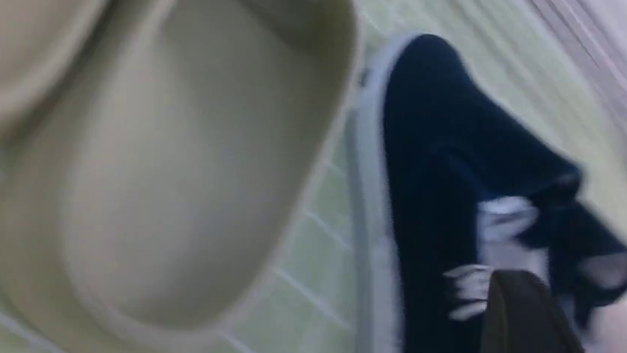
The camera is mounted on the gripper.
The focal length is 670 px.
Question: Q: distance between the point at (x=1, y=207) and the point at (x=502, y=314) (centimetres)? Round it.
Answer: 15

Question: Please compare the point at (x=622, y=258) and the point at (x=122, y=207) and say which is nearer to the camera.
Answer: point at (x=122, y=207)

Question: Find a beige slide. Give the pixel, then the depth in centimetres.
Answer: (x=173, y=140), 23 cm

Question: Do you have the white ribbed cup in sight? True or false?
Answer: false

